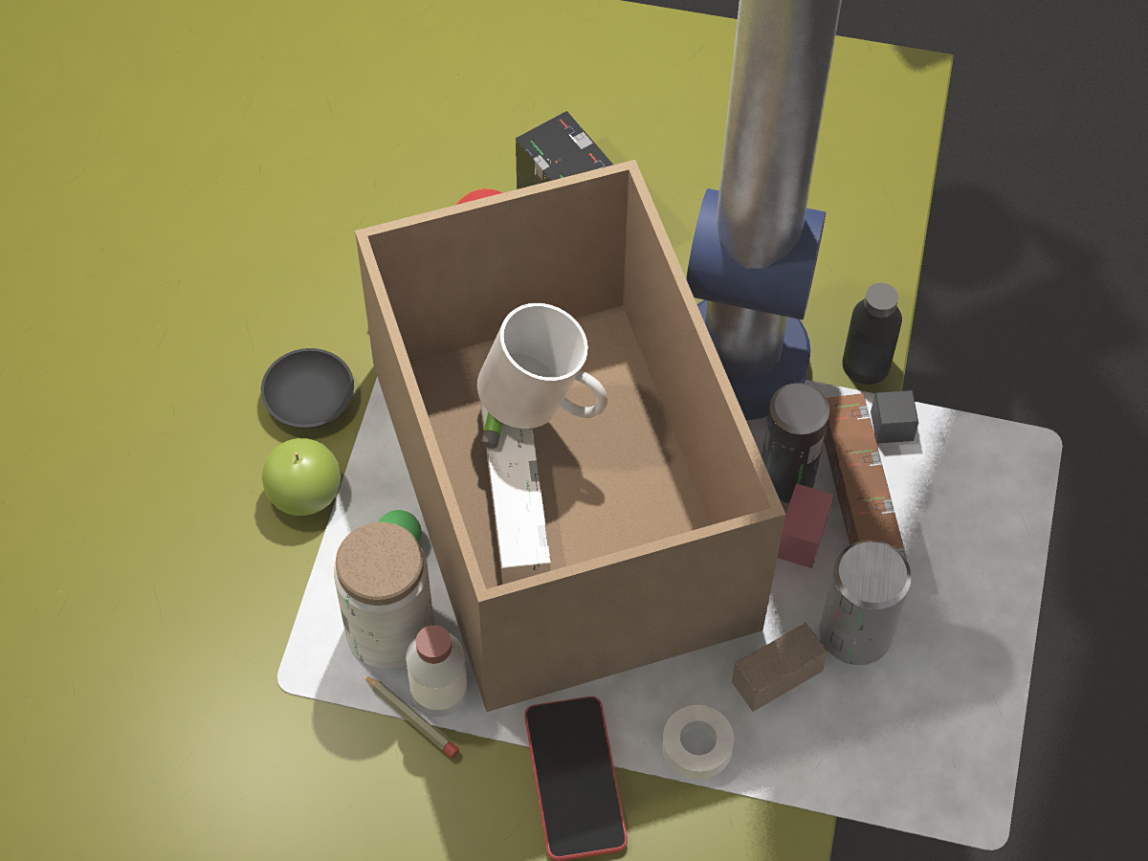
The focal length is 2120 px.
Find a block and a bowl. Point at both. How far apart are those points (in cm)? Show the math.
Block: pixel (894, 416), depth: about 198.4 cm
Bowl: pixel (307, 387), depth: about 203.5 cm
Offset in the image plane: about 55.7 cm
Depth offset = 203.5 - 198.4 = 5.1 cm
Distance = sqrt(offset in the image plane^2 + depth offset^2) = sqrt(55.7^2 + 5.1^2) = 55.9 cm
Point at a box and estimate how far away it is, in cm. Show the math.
Pixel: (859, 474)
Edges: (835, 487), (884, 475)
Span in the image = sqrt((884 - 835)^2 + (487 - 475)^2) = 50 px
Actual span: about 4.6 cm
Depth = focal length * actual span / span in the image = 2120 * 4.6 / 50 = 195.0 cm
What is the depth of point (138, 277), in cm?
210.4
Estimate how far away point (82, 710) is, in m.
1.868
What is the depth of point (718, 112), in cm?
221.6
